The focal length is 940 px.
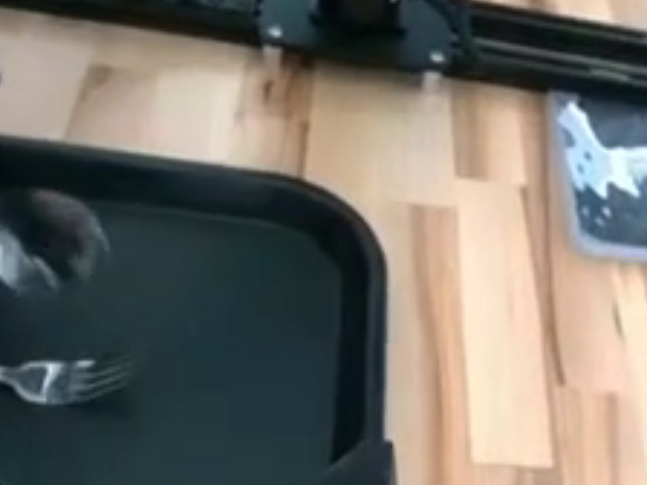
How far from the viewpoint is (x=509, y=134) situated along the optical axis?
0.613m

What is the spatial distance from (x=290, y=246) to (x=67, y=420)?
152mm

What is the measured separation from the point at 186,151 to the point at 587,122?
264mm

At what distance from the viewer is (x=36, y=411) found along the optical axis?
43.5cm

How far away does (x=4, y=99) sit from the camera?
576mm

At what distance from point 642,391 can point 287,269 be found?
20.1cm

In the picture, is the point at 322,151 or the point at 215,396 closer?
the point at 215,396

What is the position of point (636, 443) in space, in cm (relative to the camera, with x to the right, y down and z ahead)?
(16.0, 10.2, 45.4)

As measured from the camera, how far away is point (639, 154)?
0.607m

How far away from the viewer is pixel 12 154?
0.530 m

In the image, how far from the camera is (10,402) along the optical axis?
43.7 centimetres

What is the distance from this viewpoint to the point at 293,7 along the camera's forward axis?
0.642 metres

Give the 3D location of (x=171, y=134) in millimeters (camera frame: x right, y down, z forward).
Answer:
(-86, -62, 574)

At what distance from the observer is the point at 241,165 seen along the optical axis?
561 mm

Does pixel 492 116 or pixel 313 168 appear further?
pixel 492 116

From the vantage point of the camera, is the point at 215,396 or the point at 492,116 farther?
the point at 492,116

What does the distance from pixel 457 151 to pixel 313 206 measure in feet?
0.396
